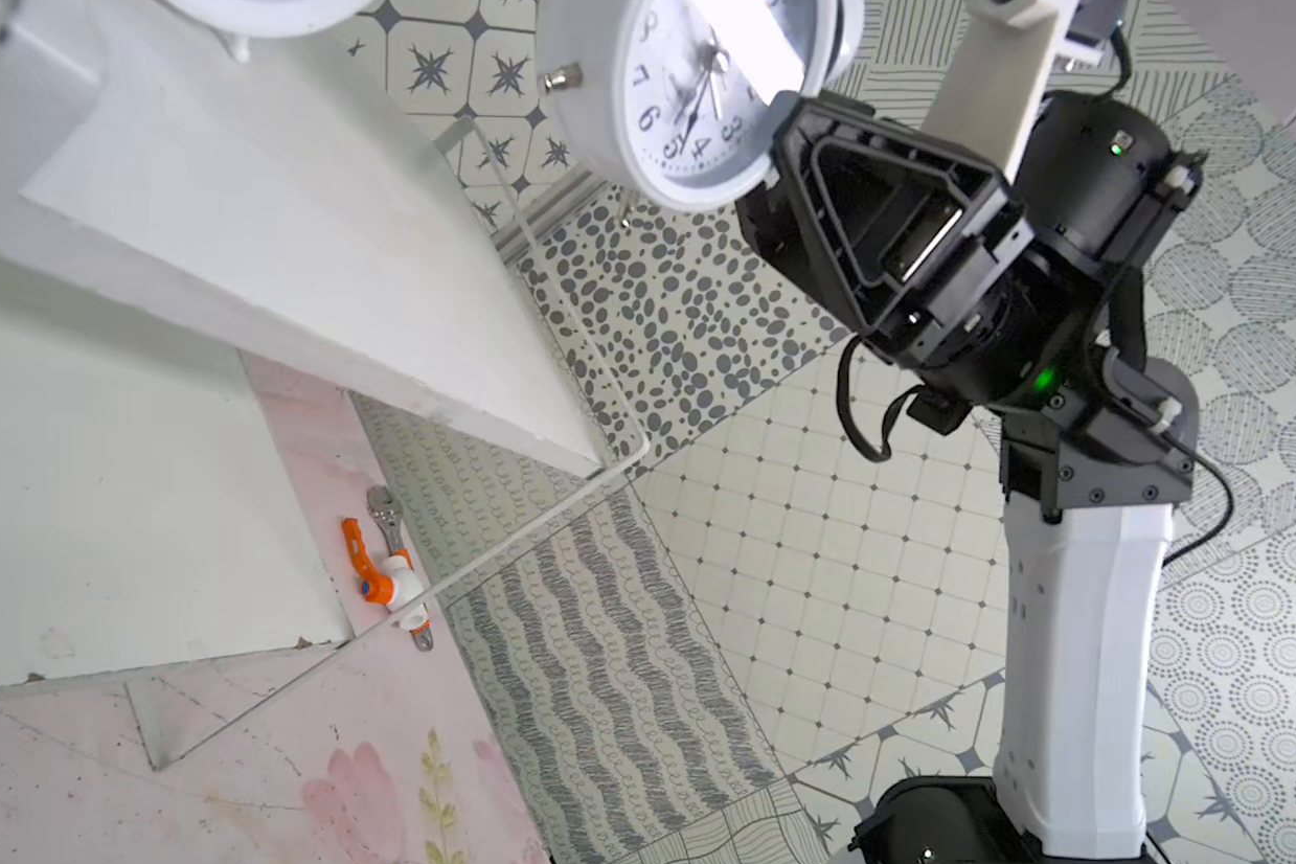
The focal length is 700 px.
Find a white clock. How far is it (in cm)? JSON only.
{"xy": [687, 16], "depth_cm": 20.0}
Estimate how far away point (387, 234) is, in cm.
23.2
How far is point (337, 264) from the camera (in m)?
0.184
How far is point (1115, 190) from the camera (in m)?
0.306
